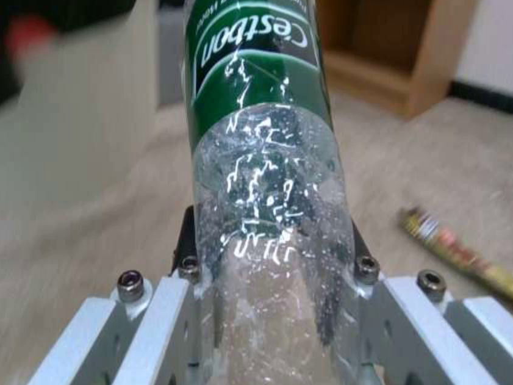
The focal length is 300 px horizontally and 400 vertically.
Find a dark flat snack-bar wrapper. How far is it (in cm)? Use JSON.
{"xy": [460, 255], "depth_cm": 45.0}
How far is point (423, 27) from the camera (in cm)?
97.8
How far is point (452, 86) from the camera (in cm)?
98.8
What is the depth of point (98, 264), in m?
0.429
